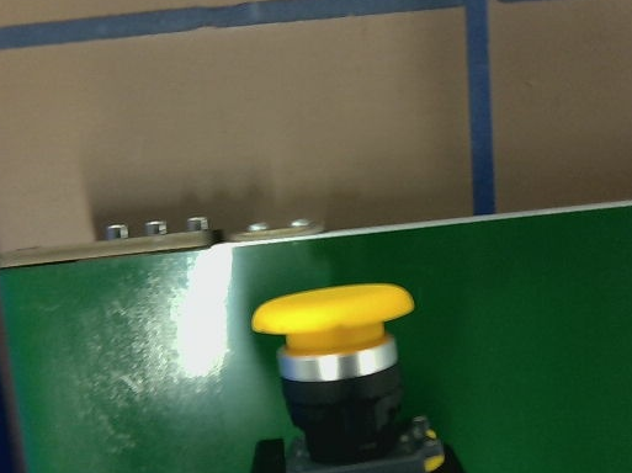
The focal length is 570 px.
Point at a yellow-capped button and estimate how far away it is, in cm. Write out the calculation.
Pixel: (338, 319)
Opposite edges: (254, 330), (412, 310)
Size in the image = sqrt((412 - 254)^2 + (330 - 310)^2) = 159 px
Physical size ≈ 4.0 cm
Distance = focal length * physical size / size in the image = 570 * 4.0 / 159 = 14.3 cm
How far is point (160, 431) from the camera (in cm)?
20.3
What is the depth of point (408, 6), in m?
0.254
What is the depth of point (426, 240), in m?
0.195
